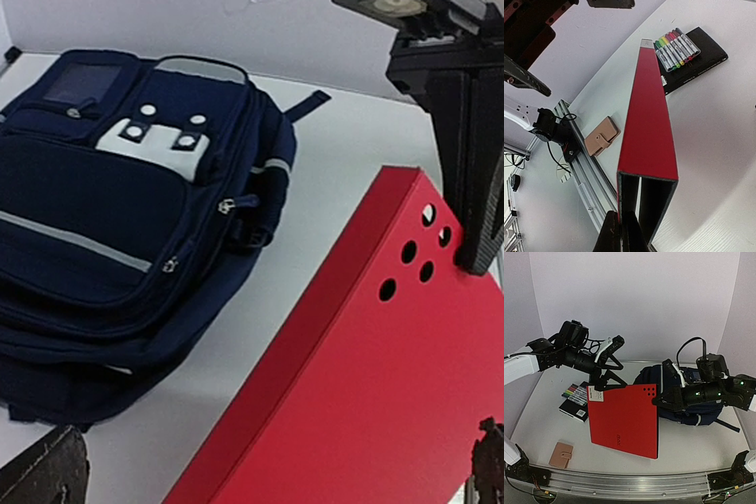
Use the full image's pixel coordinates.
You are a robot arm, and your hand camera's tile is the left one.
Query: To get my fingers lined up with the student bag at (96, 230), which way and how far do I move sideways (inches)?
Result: 6.2 to the left
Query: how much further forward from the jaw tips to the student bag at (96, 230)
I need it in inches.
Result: 10.0
